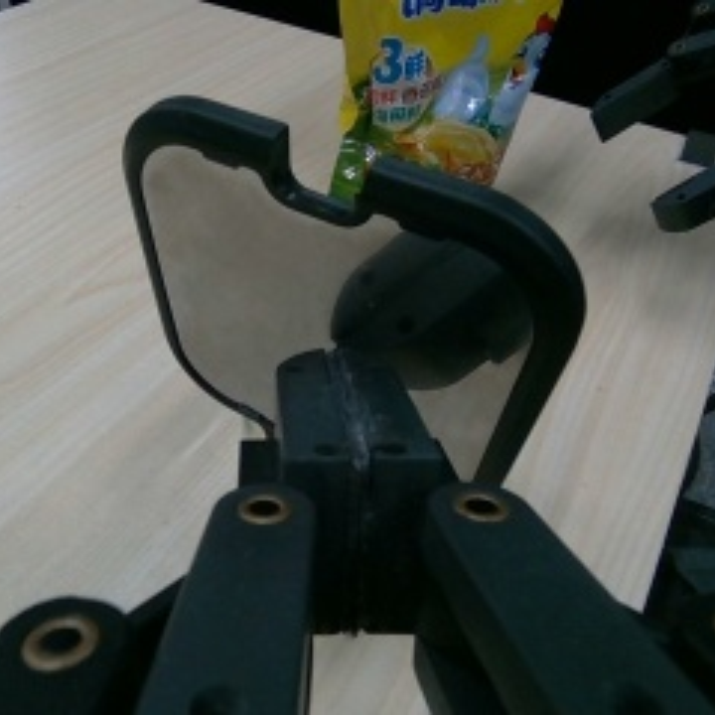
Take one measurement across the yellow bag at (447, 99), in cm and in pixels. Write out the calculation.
True size ~ 9.0 cm
Opposite edges: (344, 99), (522, 99)
Apparent size = 522 - 344 = 178 px
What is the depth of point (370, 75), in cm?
29.5
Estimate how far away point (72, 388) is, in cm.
26.4
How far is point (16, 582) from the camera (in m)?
0.208
